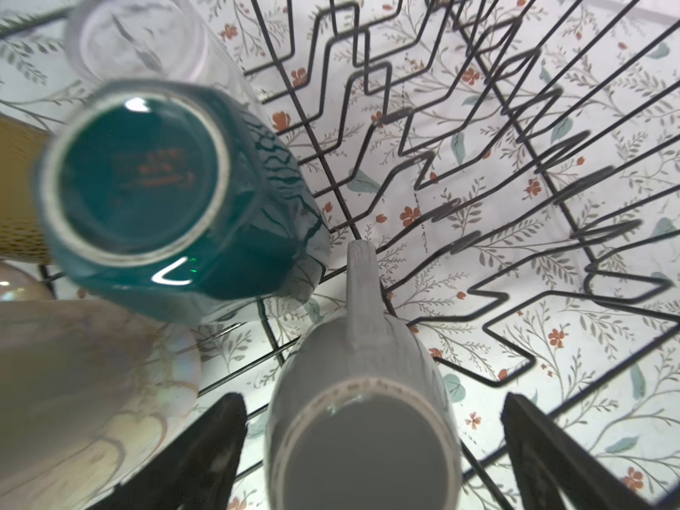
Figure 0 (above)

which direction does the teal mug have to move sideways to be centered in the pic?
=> right
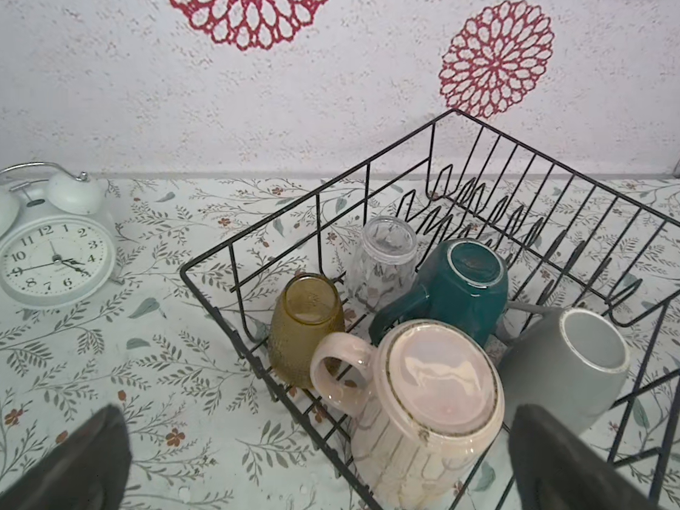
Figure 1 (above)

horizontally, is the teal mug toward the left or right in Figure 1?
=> right
